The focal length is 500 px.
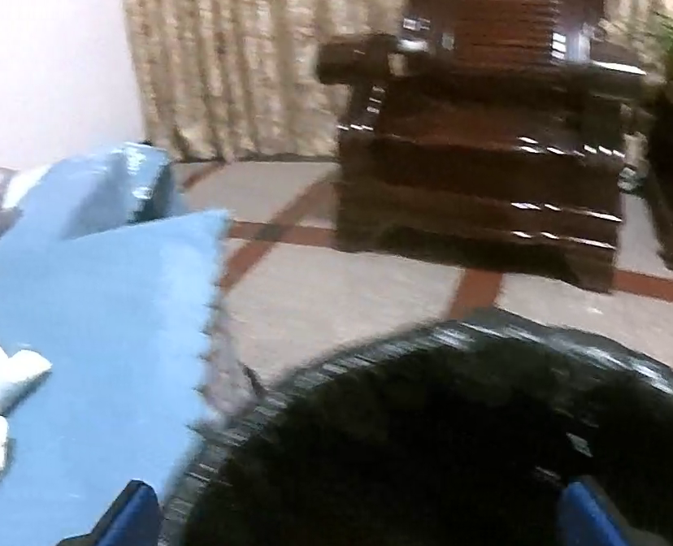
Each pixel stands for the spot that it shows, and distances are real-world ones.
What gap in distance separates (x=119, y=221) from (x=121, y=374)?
63.1cm

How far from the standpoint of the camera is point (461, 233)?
1.298 m

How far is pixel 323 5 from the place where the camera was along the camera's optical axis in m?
1.949

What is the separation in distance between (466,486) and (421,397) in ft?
0.269

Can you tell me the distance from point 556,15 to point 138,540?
1788mm

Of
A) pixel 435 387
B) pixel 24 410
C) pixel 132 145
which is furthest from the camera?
pixel 132 145

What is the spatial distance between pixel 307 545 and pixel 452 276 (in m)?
1.092

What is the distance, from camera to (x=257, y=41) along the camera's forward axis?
83.78 inches

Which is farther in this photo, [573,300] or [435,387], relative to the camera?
[573,300]

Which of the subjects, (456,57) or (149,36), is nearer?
(456,57)

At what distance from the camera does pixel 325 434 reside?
296mm

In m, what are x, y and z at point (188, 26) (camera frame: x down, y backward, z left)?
(-1.242, -2.199, 0.736)

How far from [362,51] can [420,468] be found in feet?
3.689

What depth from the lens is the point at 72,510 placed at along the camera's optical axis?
0.851 feet

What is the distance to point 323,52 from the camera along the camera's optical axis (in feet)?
4.065

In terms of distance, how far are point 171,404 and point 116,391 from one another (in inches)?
2.17

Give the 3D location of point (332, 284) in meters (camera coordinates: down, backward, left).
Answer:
(0.032, -1.351, 0.012)

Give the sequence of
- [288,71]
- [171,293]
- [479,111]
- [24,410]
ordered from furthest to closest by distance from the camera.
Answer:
[288,71] → [479,111] → [171,293] → [24,410]

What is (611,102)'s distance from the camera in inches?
39.30

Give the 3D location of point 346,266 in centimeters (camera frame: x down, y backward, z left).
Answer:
(-2.0, -142.4, -2.9)

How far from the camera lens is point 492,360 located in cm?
29.5

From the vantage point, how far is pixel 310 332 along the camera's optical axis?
3.906 ft
